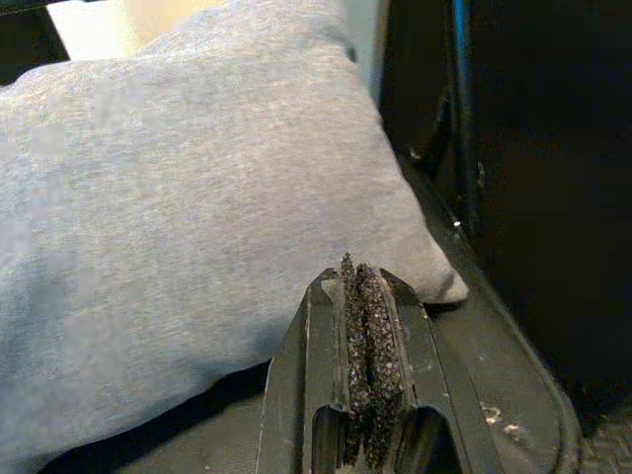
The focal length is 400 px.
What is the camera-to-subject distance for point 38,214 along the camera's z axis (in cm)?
18.6

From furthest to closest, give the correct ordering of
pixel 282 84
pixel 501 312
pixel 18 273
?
1. pixel 501 312
2. pixel 282 84
3. pixel 18 273

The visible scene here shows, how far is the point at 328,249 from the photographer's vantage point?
21.4 cm

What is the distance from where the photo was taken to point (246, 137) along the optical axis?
8.40 inches

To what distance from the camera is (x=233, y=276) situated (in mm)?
196

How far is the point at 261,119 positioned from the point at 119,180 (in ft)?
0.26

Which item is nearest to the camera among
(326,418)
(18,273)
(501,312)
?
(326,418)

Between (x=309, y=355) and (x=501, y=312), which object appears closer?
(x=309, y=355)

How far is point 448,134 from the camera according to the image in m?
0.41

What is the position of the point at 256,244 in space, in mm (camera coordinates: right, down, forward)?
(-30, 6, 201)

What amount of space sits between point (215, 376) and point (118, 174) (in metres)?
0.11

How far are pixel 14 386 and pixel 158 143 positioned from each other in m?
0.13

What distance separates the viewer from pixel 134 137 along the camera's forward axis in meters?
0.20

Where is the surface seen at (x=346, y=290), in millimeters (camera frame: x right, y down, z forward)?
(7, 13, 93)

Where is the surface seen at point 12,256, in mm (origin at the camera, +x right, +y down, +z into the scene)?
(-139, 11, 181)

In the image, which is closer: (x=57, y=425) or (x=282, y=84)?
(x=57, y=425)

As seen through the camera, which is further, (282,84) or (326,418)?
(282,84)

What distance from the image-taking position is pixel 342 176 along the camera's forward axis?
0.22m

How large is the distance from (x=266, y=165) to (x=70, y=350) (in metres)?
0.13

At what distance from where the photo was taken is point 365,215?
0.23m

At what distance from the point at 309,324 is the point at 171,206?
0.14 meters

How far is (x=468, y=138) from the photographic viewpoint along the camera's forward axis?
1.232 feet

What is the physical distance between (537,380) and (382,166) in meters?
0.17
